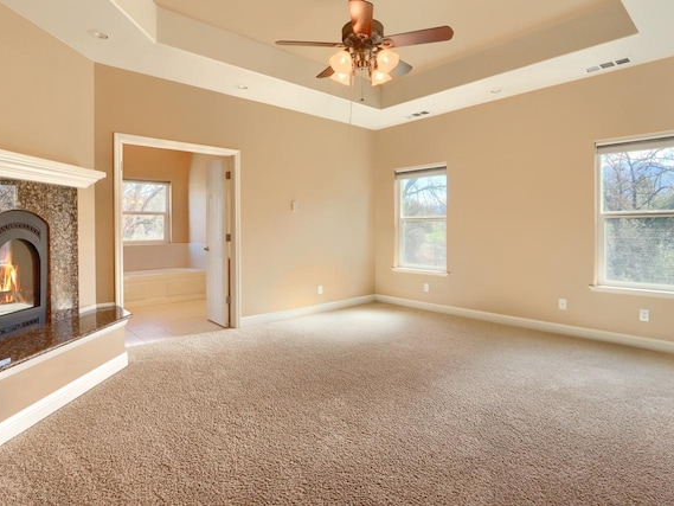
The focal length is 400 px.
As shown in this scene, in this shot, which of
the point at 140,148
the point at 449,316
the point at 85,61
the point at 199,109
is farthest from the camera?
the point at 140,148

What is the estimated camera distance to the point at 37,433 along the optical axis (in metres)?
2.32

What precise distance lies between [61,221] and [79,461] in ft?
6.45

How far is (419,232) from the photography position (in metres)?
5.90

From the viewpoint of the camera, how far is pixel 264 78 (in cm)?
416

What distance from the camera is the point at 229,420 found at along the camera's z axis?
98.1 inches

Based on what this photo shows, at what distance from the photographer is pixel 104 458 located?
2.07m

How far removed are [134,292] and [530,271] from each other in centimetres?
565

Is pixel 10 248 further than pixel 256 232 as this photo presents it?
No

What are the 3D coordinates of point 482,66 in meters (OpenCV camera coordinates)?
(1.53, -1.95, 4.18)

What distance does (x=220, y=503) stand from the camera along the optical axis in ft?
5.69

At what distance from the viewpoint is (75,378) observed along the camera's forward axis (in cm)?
281

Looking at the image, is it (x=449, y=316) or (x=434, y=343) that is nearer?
(x=434, y=343)

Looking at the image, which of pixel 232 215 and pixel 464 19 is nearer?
pixel 464 19

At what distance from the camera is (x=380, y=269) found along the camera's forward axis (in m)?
6.34

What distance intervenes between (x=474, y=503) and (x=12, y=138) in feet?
11.9

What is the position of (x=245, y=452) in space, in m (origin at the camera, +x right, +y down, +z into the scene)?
(-0.49, 1.07, 2.13)

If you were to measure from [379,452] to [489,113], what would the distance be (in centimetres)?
430

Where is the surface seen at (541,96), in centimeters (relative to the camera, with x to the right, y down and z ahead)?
(231, -176, 450)

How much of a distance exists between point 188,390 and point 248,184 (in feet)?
8.61

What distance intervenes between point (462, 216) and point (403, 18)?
8.56 feet

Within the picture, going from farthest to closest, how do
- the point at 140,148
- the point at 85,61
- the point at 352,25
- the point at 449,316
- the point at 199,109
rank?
the point at 140,148
the point at 449,316
the point at 199,109
the point at 85,61
the point at 352,25

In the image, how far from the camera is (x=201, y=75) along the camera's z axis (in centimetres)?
402
